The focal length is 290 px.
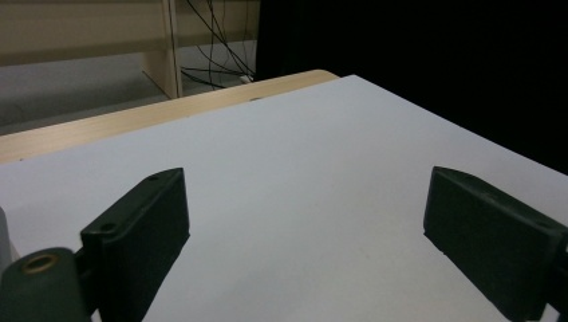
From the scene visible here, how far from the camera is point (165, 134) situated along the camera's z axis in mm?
396

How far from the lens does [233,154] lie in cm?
38.1

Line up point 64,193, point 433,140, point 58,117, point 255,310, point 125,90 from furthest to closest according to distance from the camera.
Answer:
point 125,90 > point 58,117 > point 433,140 > point 64,193 > point 255,310

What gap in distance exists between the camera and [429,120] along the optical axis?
527 mm

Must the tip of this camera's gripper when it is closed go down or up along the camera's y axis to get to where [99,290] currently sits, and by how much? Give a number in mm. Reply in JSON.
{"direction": "down", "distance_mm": 18}

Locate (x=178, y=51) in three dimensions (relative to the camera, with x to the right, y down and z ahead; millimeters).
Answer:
(-584, -609, 1610)

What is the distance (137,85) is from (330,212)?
1.964 meters

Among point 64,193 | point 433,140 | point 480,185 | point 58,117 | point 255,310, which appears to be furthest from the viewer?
point 58,117

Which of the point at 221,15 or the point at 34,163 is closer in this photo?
the point at 34,163

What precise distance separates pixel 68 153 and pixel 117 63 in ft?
7.048

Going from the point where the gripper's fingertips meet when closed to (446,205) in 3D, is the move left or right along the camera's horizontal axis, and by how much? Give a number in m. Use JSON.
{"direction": "right", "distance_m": 0.035}

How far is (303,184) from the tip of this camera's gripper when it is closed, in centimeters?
24.0

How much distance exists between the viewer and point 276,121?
462mm

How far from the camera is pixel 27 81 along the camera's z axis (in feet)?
5.805

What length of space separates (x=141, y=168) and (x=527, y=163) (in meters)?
0.553

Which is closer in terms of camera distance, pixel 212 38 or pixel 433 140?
pixel 433 140

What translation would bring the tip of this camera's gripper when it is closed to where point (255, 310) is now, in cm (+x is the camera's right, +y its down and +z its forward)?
(-3.2, 11.0, 11.5)

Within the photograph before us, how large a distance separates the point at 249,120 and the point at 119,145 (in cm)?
18.3

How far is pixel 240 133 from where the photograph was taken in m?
0.422

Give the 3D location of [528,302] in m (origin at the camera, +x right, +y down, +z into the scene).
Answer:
(0.051, 0.030, 0.061)

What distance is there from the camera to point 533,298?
0.060 meters

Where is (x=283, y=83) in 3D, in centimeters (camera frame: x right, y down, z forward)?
(-0.1, -16.4, 61.5)

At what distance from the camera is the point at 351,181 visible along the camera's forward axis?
1.205ft

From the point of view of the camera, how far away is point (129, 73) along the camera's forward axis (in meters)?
2.031

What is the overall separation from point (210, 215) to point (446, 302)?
0.765ft

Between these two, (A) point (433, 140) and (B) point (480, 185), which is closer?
(B) point (480, 185)
